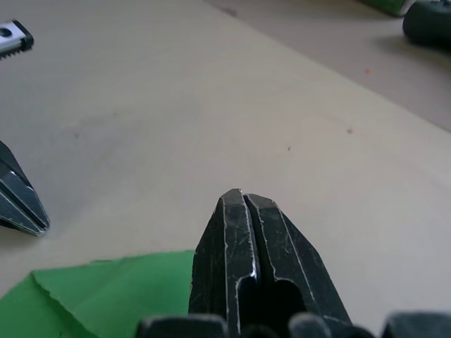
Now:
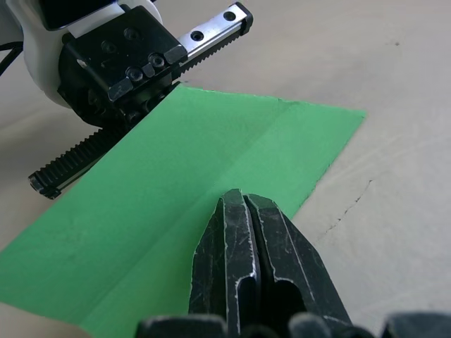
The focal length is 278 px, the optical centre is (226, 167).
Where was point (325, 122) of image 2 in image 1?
hidden
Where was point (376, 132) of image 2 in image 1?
hidden
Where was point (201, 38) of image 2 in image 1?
moved
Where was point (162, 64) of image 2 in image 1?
moved
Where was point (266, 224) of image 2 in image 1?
on the gripper
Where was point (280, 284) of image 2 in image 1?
on the gripper
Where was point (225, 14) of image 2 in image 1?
moved
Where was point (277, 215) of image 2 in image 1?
on the gripper
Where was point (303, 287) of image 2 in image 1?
on the gripper
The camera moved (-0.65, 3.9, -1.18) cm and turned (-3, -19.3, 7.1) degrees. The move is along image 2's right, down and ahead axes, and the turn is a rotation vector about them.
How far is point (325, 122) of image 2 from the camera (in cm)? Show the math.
Same point in image 1: hidden, so can't triangulate
Depth ≈ 13.2 cm
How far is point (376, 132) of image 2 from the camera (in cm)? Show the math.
Same point in image 1: hidden, so can't triangulate
Depth ≈ 13.7 cm
